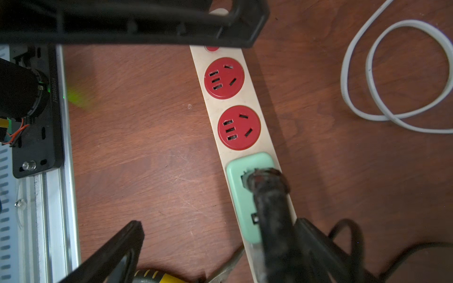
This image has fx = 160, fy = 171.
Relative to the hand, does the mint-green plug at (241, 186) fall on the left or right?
right
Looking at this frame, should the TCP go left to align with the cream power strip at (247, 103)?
no
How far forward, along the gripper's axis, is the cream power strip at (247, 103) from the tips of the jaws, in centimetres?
6.4 cm
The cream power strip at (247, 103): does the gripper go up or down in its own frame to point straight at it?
up
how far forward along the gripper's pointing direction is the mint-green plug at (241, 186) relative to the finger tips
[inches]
1.0 in
